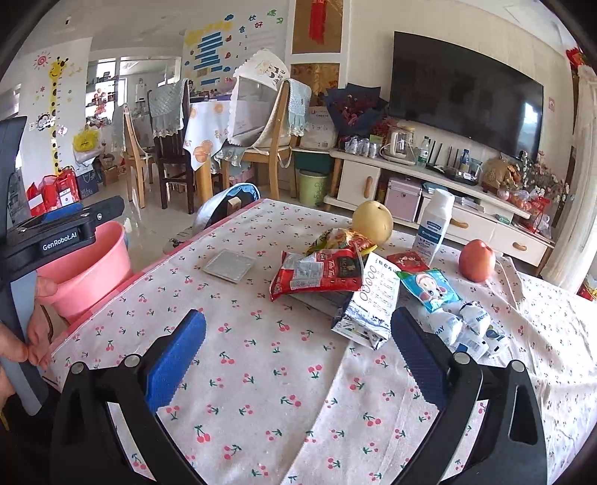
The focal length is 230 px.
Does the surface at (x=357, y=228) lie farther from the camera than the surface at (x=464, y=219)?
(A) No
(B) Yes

A

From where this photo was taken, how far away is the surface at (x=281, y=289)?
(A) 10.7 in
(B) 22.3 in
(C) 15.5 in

A

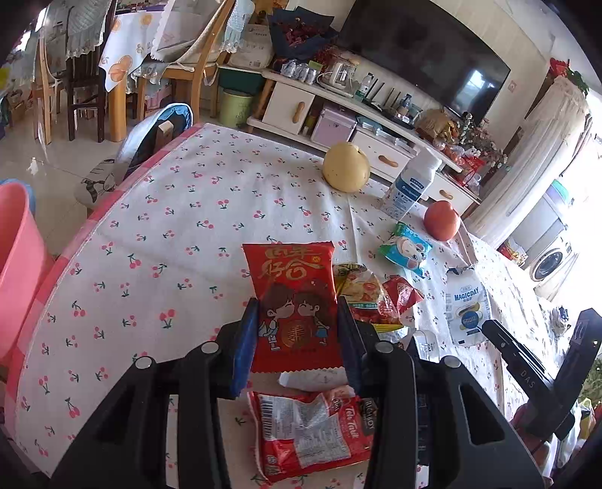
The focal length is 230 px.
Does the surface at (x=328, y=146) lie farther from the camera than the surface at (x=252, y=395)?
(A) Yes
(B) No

A

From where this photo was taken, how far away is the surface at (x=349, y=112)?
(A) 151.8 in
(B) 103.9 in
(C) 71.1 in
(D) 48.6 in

D

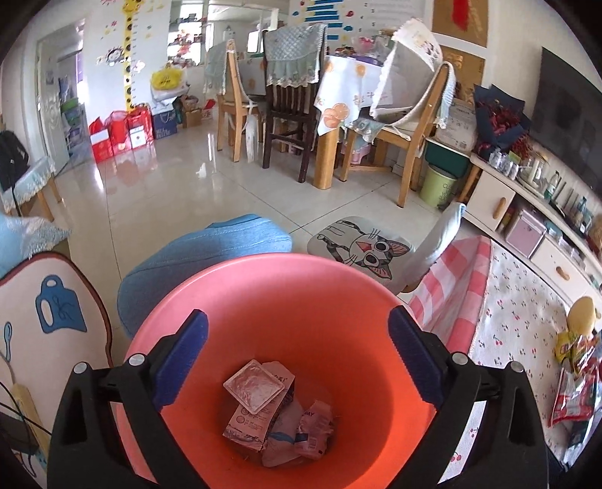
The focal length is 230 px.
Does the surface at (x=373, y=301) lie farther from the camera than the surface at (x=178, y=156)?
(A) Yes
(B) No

B

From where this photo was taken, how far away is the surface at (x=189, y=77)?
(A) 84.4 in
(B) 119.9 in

A

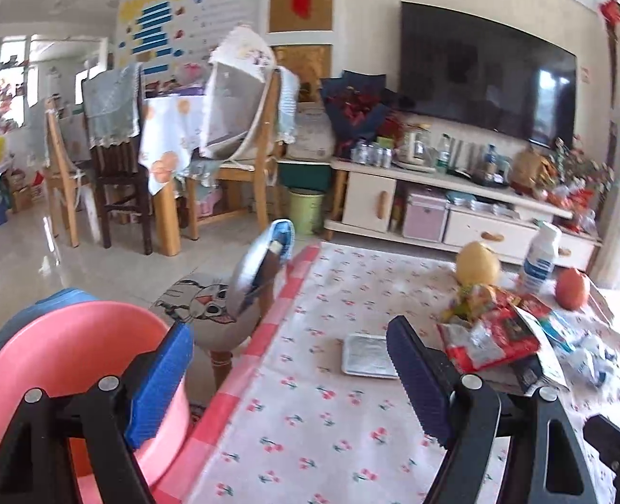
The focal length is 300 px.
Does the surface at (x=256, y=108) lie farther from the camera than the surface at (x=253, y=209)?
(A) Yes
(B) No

B

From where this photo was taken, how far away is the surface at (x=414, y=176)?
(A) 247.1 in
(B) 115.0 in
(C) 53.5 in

C

